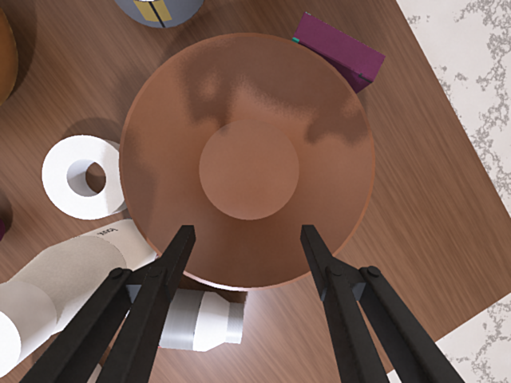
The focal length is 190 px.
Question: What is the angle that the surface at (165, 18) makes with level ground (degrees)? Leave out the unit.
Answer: 90

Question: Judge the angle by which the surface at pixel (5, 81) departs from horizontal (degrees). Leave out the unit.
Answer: 63

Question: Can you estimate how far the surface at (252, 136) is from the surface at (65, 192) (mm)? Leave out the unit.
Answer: 166

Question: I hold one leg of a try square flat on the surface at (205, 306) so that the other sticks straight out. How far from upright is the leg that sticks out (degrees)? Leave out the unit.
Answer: 65

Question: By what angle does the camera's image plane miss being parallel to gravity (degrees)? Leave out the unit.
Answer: 84

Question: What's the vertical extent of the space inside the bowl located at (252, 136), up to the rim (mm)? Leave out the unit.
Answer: 46

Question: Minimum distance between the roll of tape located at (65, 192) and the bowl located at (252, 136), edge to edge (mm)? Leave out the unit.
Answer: 27

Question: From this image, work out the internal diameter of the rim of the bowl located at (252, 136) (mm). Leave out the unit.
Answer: 176

